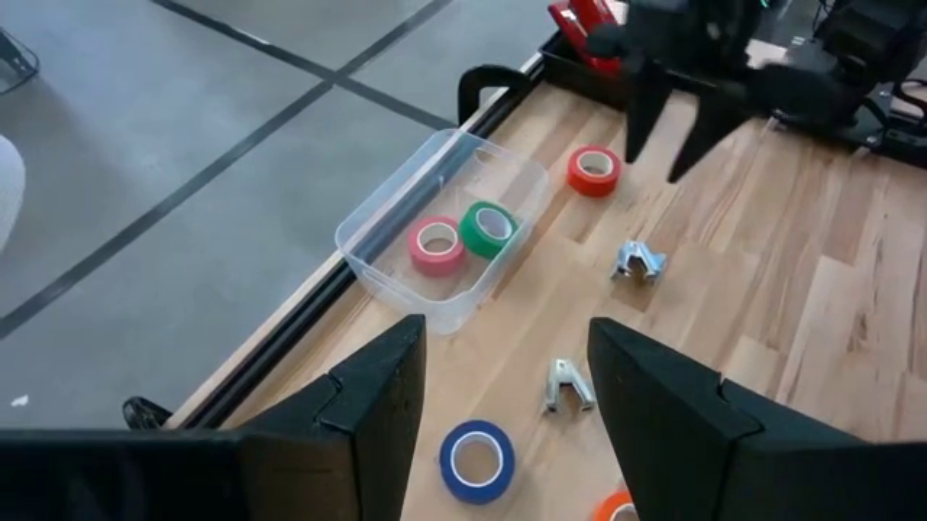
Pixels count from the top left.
From the end effector fingertips to the pink roll located at (x=436, y=242) it is 0.41 metres.
